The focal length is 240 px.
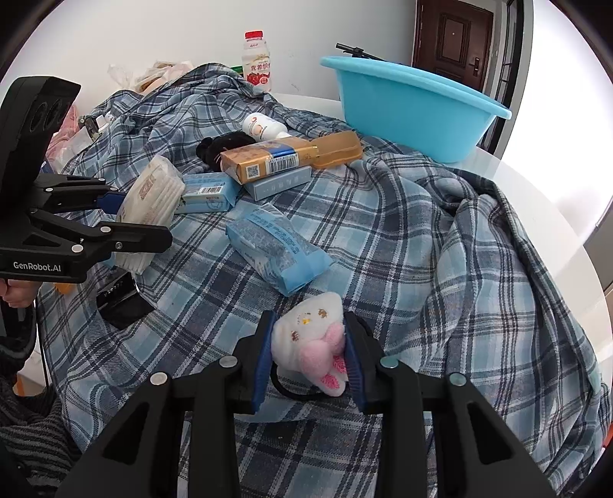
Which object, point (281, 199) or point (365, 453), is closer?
point (365, 453)

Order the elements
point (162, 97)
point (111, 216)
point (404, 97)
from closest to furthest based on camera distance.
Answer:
point (111, 216) < point (404, 97) < point (162, 97)

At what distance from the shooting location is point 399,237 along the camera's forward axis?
0.609ft

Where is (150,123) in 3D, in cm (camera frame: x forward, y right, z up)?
(32.3, -29.4, 25.3)

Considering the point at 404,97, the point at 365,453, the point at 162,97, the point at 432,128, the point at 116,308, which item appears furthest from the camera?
the point at 162,97

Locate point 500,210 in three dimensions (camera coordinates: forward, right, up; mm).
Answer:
(158, 178, 43)

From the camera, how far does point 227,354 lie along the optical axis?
0.433 feet

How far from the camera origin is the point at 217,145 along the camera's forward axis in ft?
0.76

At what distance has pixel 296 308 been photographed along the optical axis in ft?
0.37

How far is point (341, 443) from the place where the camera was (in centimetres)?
9.8

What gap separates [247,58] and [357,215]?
0.46 metres

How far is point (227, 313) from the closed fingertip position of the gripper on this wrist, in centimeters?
5.7

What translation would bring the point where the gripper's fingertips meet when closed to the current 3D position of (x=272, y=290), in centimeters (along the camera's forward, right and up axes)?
(3.1, -2.4, 1.3)

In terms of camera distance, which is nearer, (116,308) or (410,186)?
(116,308)

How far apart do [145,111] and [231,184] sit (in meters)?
0.34

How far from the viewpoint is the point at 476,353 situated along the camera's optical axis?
11.8 centimetres

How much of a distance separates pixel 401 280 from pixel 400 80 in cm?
19.5

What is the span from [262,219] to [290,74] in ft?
4.31

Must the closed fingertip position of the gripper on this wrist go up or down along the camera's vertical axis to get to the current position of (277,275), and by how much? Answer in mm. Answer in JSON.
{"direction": "up", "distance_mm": 25}

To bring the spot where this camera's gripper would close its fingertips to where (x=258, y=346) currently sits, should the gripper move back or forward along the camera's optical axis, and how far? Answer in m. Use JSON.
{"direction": "back", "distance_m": 0.042}

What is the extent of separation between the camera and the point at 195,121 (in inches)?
11.28

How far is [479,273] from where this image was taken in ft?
0.45

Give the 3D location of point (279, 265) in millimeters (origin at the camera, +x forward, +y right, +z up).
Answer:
(144, -16, -5)

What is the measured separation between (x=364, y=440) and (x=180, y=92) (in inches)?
21.39

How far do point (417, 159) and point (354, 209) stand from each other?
85mm

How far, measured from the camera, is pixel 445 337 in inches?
4.52

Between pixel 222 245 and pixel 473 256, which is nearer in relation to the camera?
pixel 473 256
